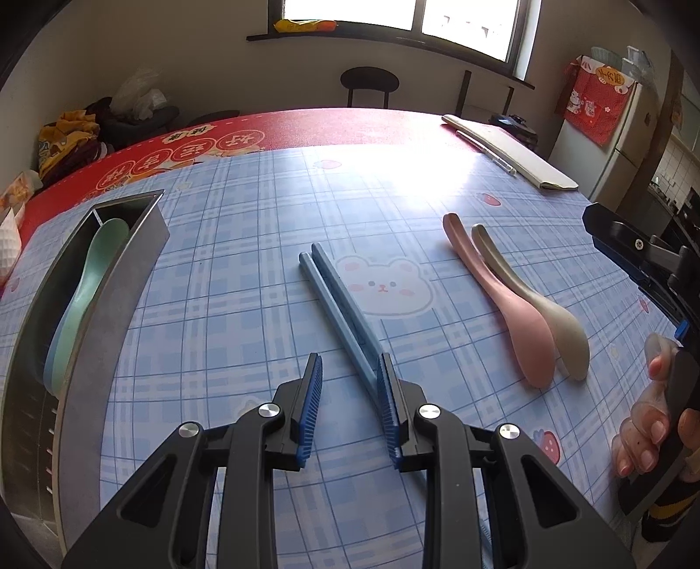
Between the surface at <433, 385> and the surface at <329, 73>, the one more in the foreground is the surface at <433, 385>.
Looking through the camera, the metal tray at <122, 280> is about 4.9 inches away.
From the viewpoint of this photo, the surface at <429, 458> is 2.5 inches away.
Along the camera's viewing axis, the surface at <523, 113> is 44.2 inches out.
